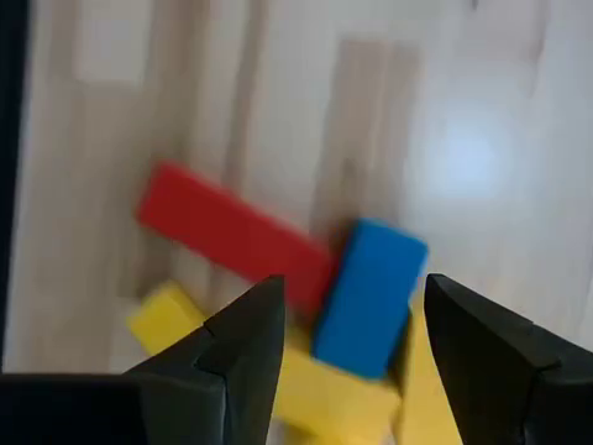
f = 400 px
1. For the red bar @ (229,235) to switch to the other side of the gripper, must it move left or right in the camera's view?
right
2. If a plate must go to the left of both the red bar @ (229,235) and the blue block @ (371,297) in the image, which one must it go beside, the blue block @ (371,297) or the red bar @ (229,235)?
the red bar
